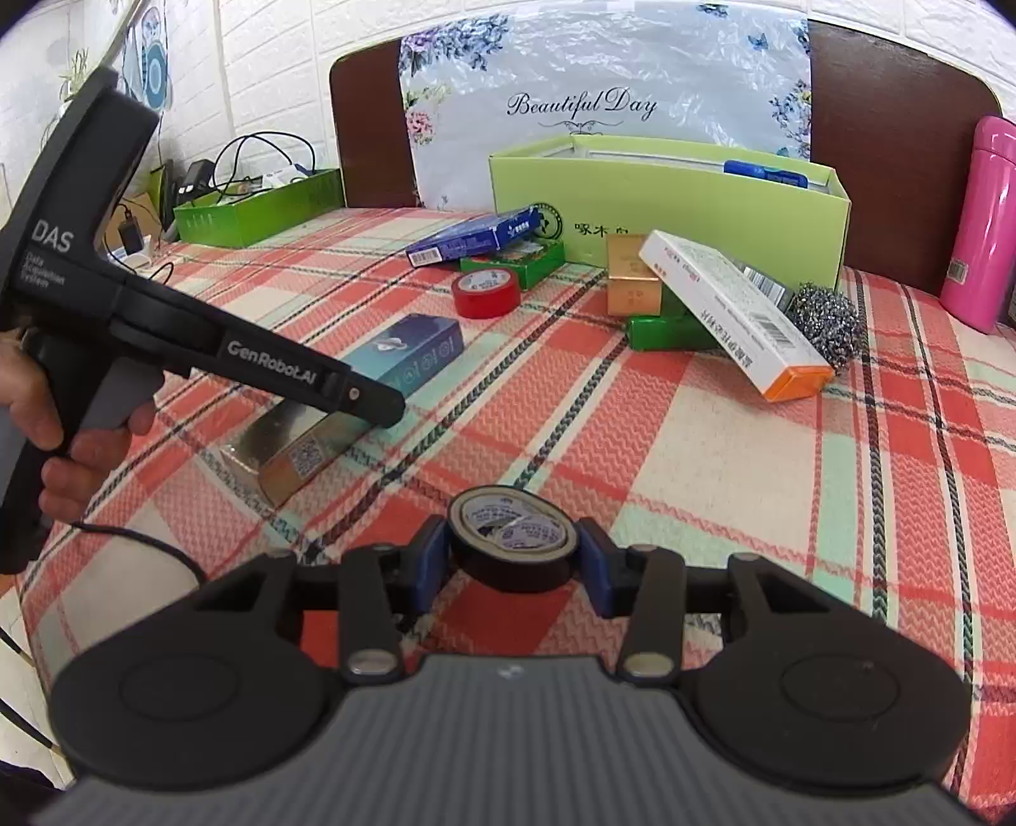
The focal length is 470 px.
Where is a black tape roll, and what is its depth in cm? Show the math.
Location: (516, 543)
Edge pixels: (450, 536), (577, 542)
Span in the image = √((577 − 450)² + (542 − 536)²) = 127 px
Actual span ≈ 3.3 cm
Distance from the camera = focal length × actual span ÷ span in the image = 470 × 3.3 ÷ 127 = 12.2 cm
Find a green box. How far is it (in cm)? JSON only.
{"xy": [594, 187], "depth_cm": 31.8}
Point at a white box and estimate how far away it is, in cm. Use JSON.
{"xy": [774, 354], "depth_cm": 19.0}
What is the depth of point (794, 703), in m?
0.042
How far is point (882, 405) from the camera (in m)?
0.208
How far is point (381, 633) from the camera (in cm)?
6.4
